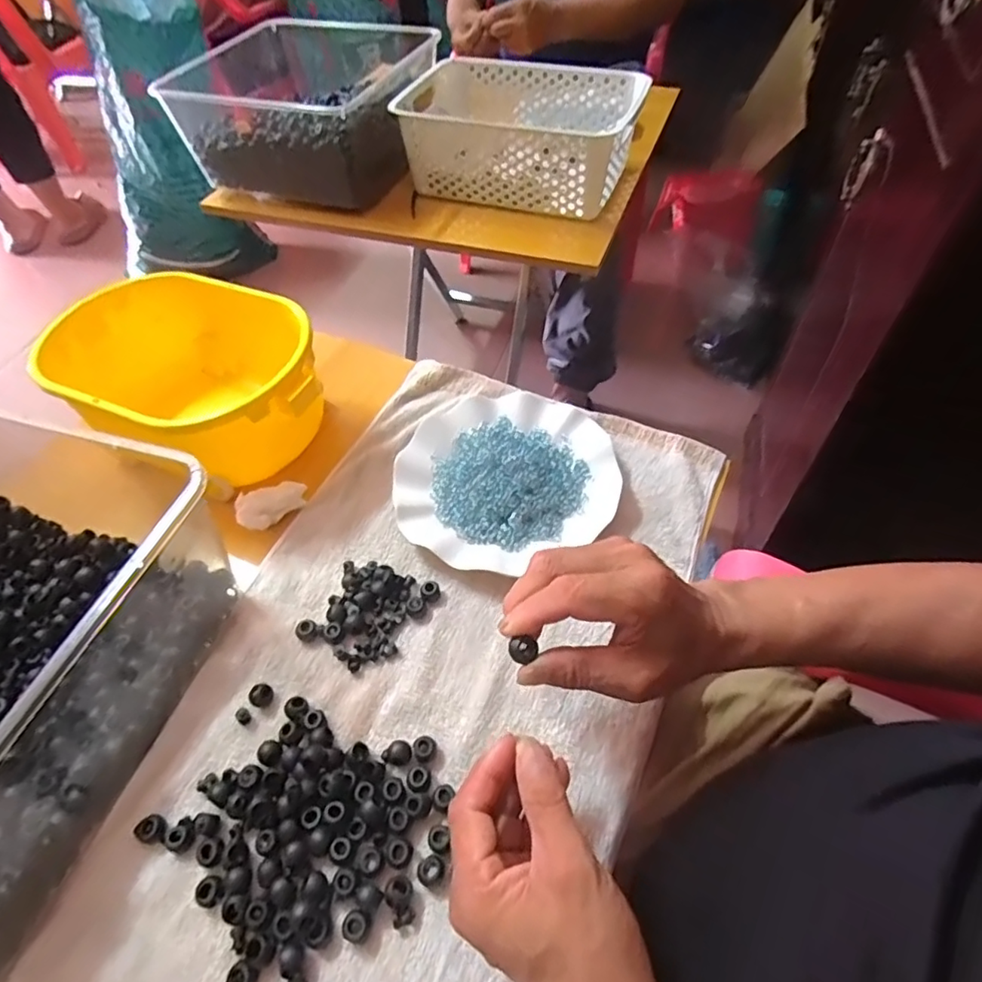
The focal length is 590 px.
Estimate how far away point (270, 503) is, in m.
0.48
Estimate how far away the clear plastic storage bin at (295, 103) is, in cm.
85.6
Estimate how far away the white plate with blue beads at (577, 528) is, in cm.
49.1
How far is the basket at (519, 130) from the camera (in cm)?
81.4
